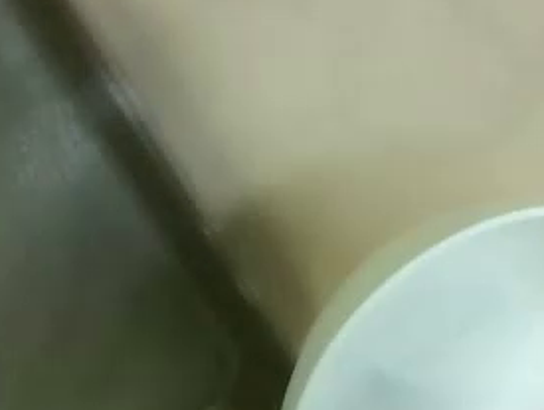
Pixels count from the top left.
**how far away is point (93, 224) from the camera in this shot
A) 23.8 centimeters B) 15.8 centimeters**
A

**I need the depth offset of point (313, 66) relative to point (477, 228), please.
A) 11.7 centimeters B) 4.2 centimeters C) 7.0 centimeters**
A

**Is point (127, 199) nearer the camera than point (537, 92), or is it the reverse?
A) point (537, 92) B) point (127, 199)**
B

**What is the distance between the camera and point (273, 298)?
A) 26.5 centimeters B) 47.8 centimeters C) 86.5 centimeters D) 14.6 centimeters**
A

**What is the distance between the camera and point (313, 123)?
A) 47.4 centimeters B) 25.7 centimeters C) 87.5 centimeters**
B

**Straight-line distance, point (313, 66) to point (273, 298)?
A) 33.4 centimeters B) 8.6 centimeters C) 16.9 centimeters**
B

